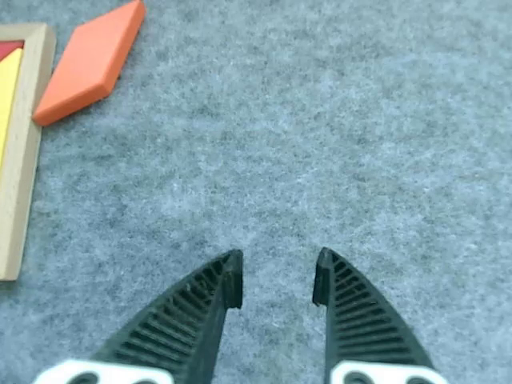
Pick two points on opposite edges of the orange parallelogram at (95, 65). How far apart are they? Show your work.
Actual size ≈ 2.8 cm
Endpoints: (64, 50), (118, 77)
Size in pixels = sqrt((118 - 64)^2 + (77 - 50)^2) = 60 px
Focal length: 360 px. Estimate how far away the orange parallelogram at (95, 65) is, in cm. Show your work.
Depth = focal length * actual size / size in pixels = 360 * 2.8 / 60 = 16.8 cm
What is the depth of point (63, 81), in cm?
16.2
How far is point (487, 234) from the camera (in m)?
0.14
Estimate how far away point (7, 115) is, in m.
0.16
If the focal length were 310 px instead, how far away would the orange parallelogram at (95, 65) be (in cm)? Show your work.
Depth = focal length * actual size / size in pixels = 310 * 2.8 / 60 = 14.5 cm
